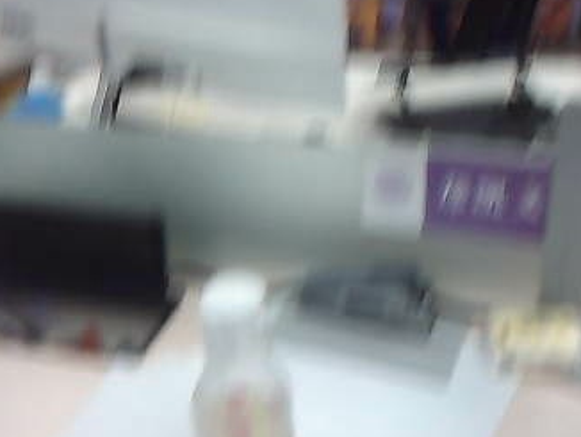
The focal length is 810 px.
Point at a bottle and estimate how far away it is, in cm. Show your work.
Pixel: (243, 398)
Opposite edges: (195, 409), (289, 400)
Span in pixels = √((289 − 195)² + (409 − 400)²) = 94 px
Physical span ≈ 5.8 cm
Distance = focal length × physical span / span in pixels = 810 × 5.8 / 94 = 50.0 cm
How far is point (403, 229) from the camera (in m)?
0.776
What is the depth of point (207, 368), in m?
0.488
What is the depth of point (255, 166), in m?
0.791
